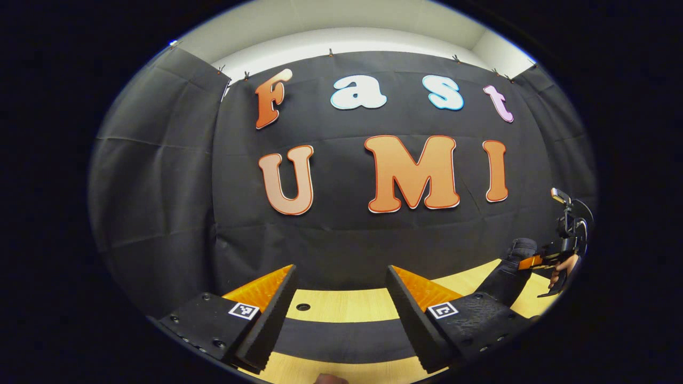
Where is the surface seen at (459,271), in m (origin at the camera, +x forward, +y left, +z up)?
(0.537, -0.508, -0.369)

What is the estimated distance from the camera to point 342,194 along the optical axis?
64.9cm

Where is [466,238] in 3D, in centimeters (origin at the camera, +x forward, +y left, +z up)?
(52.4, -49.7, -19.3)

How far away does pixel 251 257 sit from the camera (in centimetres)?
76.0

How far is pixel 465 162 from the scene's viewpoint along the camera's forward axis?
51.2 centimetres

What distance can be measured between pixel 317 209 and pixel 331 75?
0.733 meters

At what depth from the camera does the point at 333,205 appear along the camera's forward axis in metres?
0.662

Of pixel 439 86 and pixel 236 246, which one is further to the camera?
pixel 236 246

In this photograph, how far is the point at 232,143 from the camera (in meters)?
0.749

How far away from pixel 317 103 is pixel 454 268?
101.1 centimetres

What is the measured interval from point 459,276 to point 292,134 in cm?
106.3

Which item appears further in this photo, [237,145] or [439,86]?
[237,145]

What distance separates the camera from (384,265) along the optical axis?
625 millimetres

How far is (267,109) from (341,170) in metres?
0.567

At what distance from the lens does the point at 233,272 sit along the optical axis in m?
0.720

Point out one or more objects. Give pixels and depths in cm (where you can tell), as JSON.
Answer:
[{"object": "black cloth wall", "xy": [159, 186]}, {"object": "table", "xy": [341, 306], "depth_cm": 55.0}]

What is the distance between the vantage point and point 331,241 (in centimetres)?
67.4
